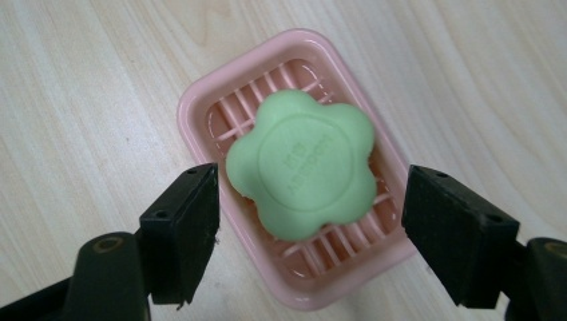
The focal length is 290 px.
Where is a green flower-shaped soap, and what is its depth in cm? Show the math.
Position in the image: (298, 169)
Edge pixels: (295, 89), (305, 237)
Apparent size = sqrt((305 - 295)^2 + (237 - 89)^2) = 148 px
True size ≈ 6.2 cm
Distance = focal length * true size / apparent size = 290 * 6.2 / 148 = 12.1 cm
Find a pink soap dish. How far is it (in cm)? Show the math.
Position in the image: (313, 269)
Edge pixels: (238, 58), (369, 279)
Apparent size = sqrt((369 - 238)^2 + (279 - 58)^2) = 257 px
True size ≈ 12.2 cm
Distance = focal length * true size / apparent size = 290 * 12.2 / 257 = 13.8 cm
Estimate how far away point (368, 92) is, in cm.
17.1
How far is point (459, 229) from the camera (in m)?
0.071
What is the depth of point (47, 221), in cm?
17.0
